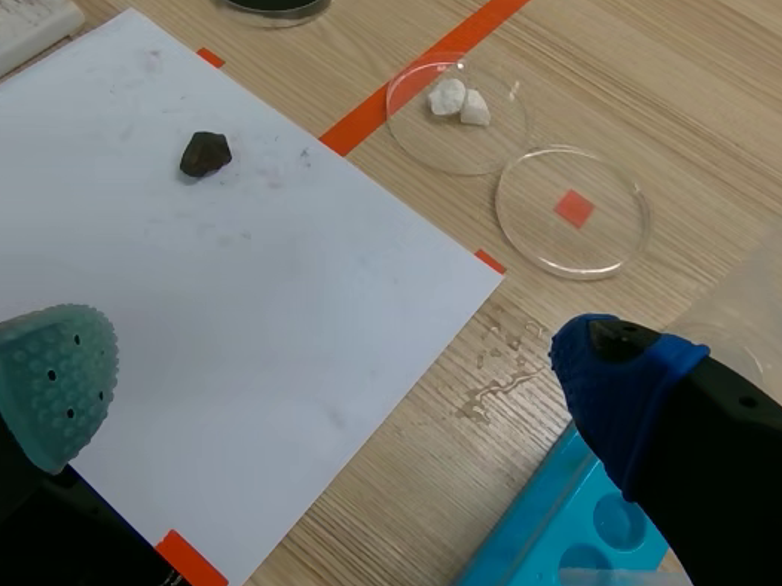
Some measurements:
> Guess how far the rough dark brown mineral is from the lens. Give it in mm.
320
> Edge to edge, how wide is the rough dark brown mineral (mm)?
26
